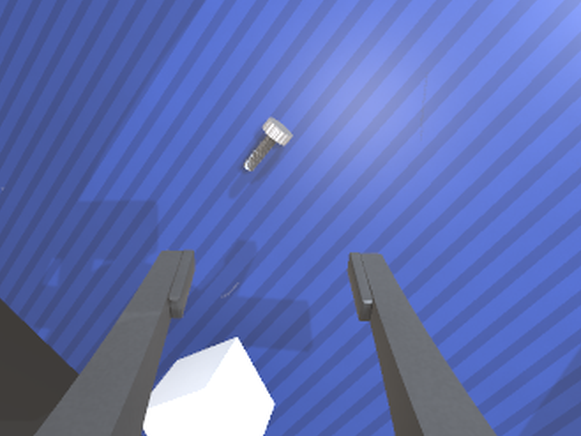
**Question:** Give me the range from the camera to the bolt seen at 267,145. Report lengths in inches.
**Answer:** About 6.4 inches.

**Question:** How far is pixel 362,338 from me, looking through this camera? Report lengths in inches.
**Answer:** Depth: 7.3 inches.

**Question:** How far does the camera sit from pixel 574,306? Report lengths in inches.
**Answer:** That's 6.4 inches.

